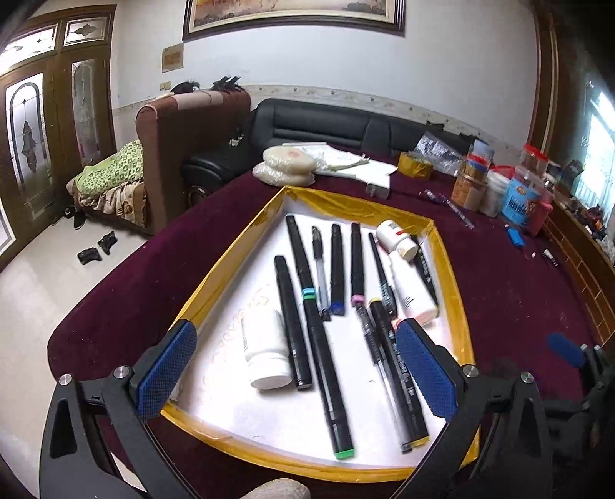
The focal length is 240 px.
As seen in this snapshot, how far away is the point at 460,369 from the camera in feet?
0.204

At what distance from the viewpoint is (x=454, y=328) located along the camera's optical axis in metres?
0.179

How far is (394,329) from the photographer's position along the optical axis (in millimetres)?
192

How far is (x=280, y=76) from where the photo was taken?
1476 millimetres

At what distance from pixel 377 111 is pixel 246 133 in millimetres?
969

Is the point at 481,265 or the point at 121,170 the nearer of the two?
the point at 481,265

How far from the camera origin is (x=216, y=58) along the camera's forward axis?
1.456 metres

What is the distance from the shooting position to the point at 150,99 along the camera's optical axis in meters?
1.821

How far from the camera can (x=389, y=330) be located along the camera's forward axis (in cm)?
19.0

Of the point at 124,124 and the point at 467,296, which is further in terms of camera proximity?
the point at 124,124

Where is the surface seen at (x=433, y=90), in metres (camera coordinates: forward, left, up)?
(1.195, -0.987, 1.173)

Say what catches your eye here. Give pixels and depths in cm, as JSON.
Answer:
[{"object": "gold-rimmed white tray", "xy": [246, 246], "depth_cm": 25.3}]

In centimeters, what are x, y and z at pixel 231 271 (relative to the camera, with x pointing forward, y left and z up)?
(22.8, 6.4, -1.8)

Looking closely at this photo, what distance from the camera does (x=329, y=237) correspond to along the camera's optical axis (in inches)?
12.28

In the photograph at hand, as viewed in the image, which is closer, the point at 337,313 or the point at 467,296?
the point at 337,313

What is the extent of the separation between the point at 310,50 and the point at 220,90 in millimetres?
731

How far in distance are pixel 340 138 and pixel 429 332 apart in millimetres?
1475

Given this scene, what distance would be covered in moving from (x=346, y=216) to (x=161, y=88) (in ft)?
8.554
